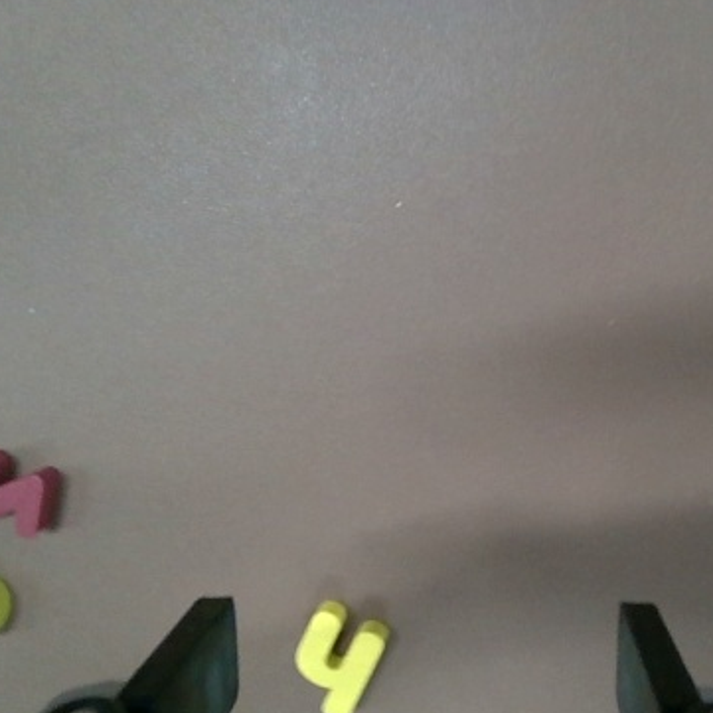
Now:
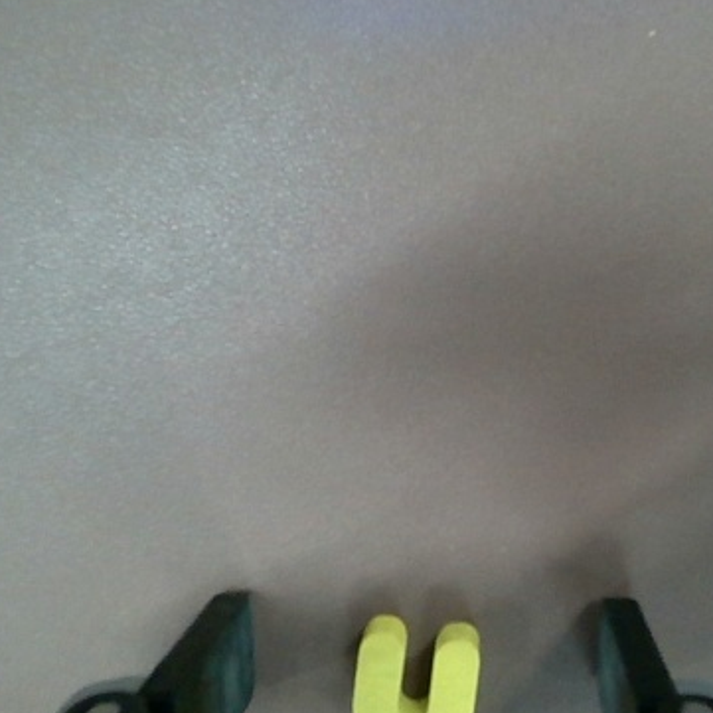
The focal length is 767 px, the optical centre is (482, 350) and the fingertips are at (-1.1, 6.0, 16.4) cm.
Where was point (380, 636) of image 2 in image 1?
[326, 613]
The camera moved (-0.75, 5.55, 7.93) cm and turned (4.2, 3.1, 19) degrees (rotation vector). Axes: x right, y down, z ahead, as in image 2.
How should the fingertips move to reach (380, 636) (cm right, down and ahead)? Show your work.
In image 1: (326, 613)
Lens distortion: small
Without the rotation = (326, 613) rotated by (-4.2, -3.1, -19) degrees = (386, 725)
Disparity in y = 725 - 636 = 89 px
Pixels from centre = 725 - 350 = 375 px
Depth = (focal length · move down - pixels from centre · move ahead) / disparity = (767 · 5.55 - 375 · 7.93) / 89 = (4256.85 - 2973.75) / 89 = 1283.1 / 89 = 14.4 cm
Right of the camera = (x - centre x) · depth / focal length = (380 - 482) · 14.4 / 767 = -1.9 cm
Down from the camera = (y - centre y) · depth / focal length = (636 - 350) · 14.4 / 767 = 5.4 cm
Offset = (right, down, depth) - fingertips = (-1.9, 5.4, 14.4) - (-1.1, 6.0, 16.4) = (-0.8, -0.6, -2.0) cm
If I closed now, would that point be between the fingertips? yes
